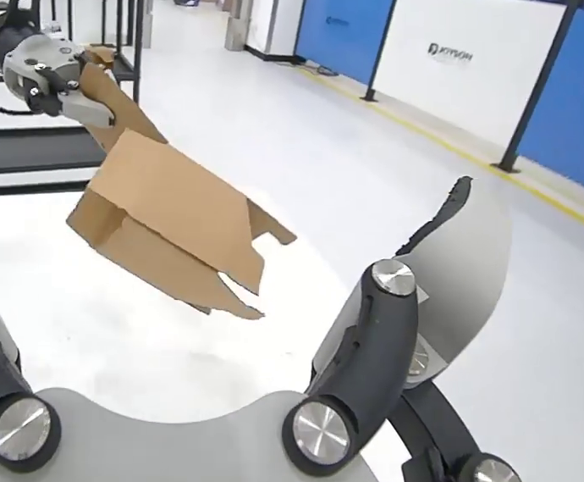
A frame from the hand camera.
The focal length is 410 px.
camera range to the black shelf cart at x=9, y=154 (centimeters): 115.9
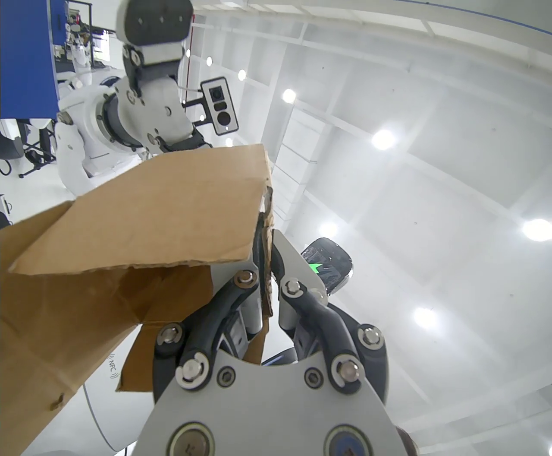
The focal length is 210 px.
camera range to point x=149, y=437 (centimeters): 4.7
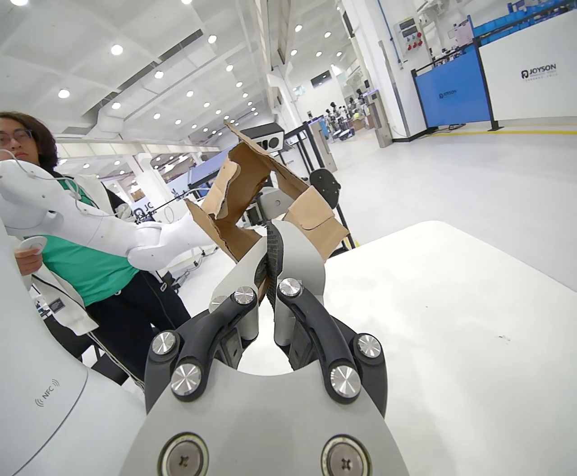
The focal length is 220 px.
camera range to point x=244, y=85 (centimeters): 574.3
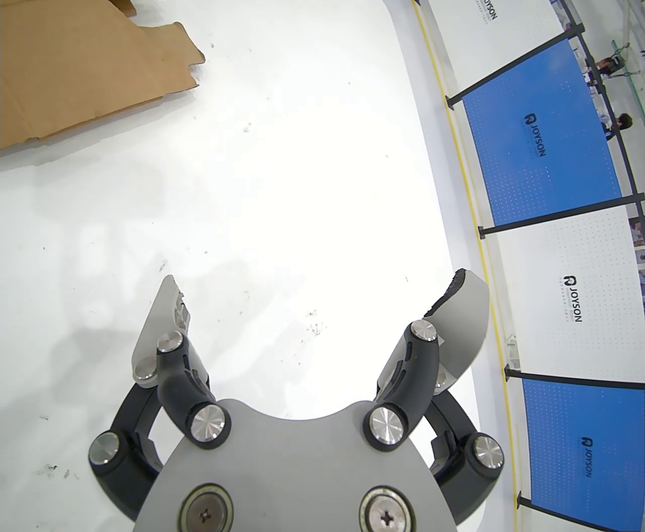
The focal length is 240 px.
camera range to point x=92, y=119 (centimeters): 14.2
